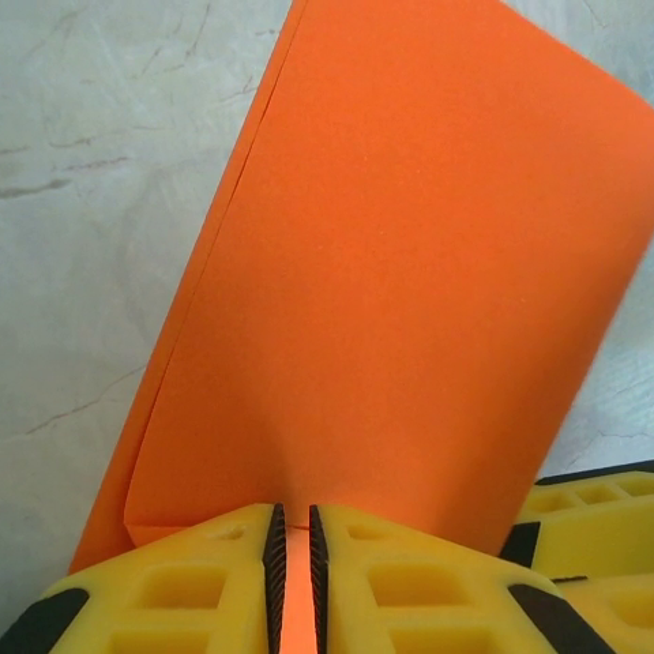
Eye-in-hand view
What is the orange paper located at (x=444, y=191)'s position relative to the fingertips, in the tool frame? Approximately 2.9 cm to the right, 5.1 cm up and 3.7 cm forward.
